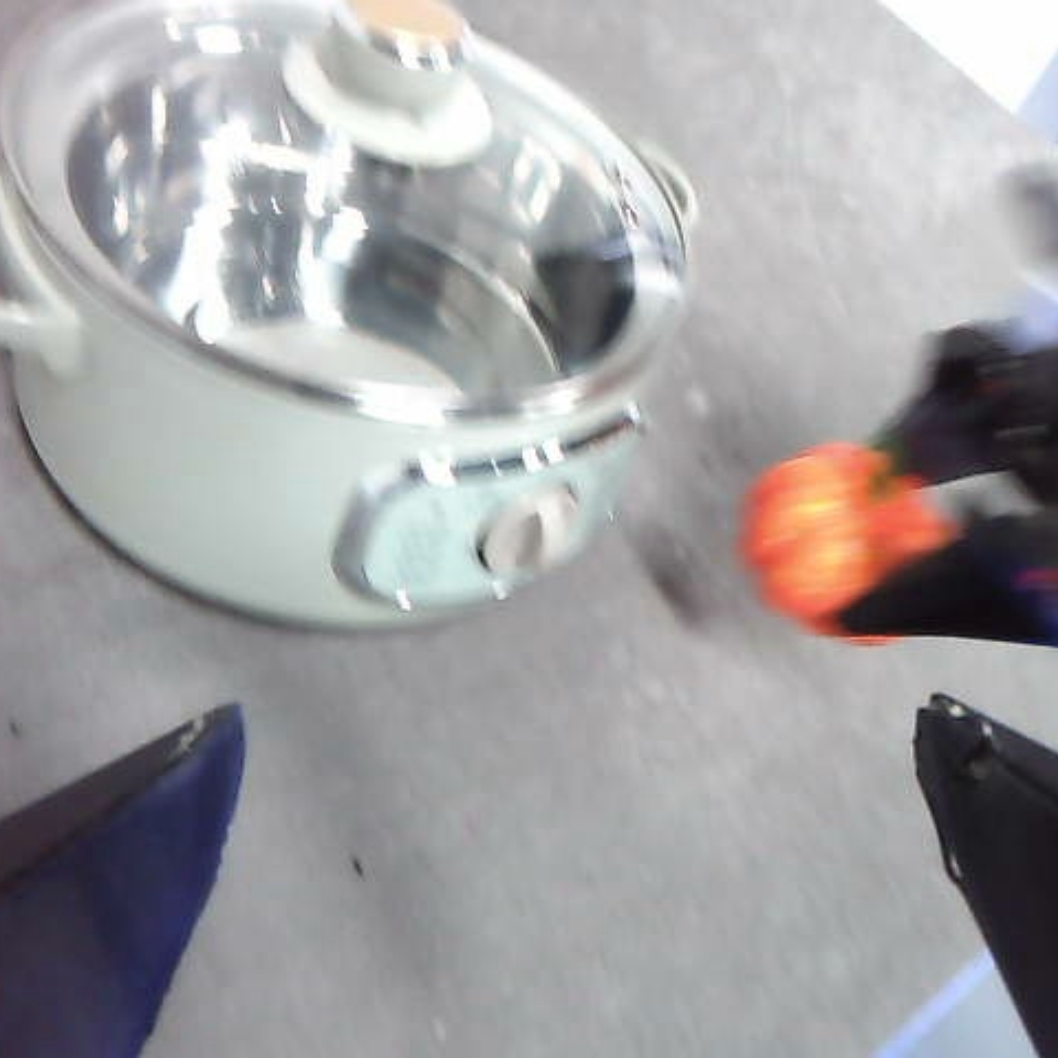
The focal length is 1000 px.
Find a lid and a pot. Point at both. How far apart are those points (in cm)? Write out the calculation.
Lid: pixel (444, 241), depth ≈ 47.7 cm
Pot: pixel (336, 318), depth ≈ 50.1 cm
Offset across the image ≈ 6.6 cm
Depth offset = 50.1 - 47.7 = 2.4 cm
Straight-line distance = √(offset across the image² + depth offset²) = √(6.6² + 2.4²) = 7.0 cm
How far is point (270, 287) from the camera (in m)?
0.478
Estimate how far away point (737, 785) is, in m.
0.419
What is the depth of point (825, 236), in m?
0.729
